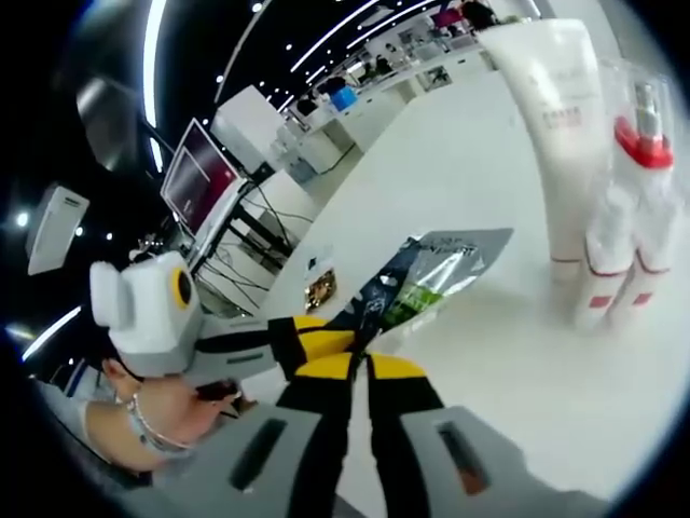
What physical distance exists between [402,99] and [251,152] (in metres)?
3.21

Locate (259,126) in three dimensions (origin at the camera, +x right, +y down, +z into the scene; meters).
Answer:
(-1.972, -2.570, 3.748)

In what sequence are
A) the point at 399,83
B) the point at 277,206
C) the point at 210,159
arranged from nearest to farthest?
1. the point at 210,159
2. the point at 277,206
3. the point at 399,83

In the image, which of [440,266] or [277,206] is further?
[277,206]

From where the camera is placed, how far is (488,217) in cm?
22.9

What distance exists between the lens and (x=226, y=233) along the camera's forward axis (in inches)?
62.40

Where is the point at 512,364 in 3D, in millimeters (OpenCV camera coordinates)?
(120, 85, 128)

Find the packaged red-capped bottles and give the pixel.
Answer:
(625, 205)

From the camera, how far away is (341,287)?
320mm

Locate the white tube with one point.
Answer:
(550,130)

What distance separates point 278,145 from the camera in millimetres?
3915

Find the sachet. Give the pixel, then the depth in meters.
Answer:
(426, 283), 0.162 meters

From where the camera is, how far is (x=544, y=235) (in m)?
0.17

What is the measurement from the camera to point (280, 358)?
132 millimetres

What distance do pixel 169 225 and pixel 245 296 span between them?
3648mm

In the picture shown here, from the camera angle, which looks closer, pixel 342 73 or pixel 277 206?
pixel 277 206

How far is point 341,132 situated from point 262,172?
1935 mm

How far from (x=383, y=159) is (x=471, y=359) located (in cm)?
50.1

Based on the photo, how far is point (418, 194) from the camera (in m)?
0.34

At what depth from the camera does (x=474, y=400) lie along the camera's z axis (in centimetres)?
12.9
